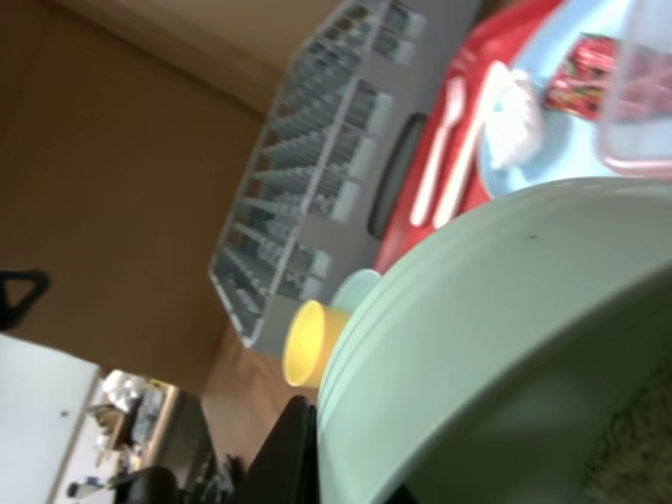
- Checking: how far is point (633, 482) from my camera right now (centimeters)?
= 11.7
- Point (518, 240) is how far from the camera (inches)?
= 2.9
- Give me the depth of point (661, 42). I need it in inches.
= 10.1
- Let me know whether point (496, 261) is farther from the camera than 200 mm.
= Nope.
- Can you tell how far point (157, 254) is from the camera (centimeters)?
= 101.5
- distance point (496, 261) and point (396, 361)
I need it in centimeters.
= 2.2
